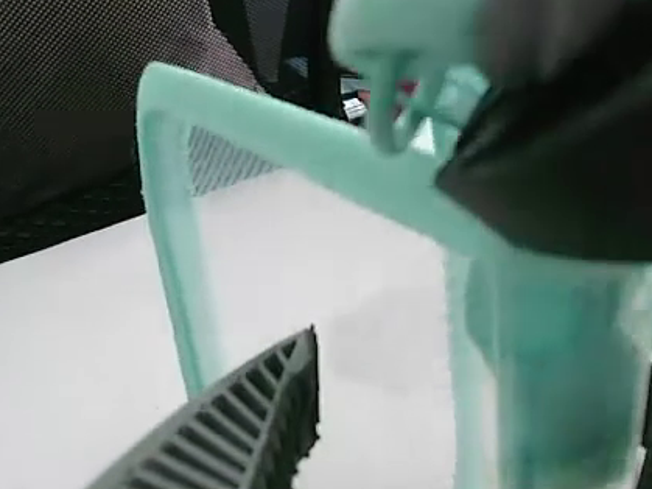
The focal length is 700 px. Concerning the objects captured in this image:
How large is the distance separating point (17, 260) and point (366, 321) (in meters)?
0.255

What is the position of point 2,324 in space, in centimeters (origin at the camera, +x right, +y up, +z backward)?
(-19.4, -4.8, -43.7)

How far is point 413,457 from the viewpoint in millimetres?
314

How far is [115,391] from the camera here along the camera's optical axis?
0.375 metres

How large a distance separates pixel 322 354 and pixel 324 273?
0.227 feet

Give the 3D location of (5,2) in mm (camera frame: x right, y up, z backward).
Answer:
(-276, 209, -614)

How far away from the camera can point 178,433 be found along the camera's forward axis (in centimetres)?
9.9

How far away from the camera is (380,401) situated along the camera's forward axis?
34.2 cm

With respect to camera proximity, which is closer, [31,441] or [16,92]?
[31,441]

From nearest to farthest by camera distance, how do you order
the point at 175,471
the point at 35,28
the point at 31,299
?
the point at 175,471
the point at 31,299
the point at 35,28

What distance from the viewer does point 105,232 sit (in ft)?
1.655

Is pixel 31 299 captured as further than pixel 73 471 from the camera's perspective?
Yes

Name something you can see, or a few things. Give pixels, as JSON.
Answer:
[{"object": "black mesh chair", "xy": [49, 24]}, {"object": "pouch", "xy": [545, 429]}]

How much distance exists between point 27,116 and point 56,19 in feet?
0.321

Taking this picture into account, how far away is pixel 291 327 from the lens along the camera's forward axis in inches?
15.44

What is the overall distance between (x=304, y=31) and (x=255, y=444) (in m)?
0.710

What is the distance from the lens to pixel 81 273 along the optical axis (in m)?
0.467

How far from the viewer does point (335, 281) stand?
42.2cm
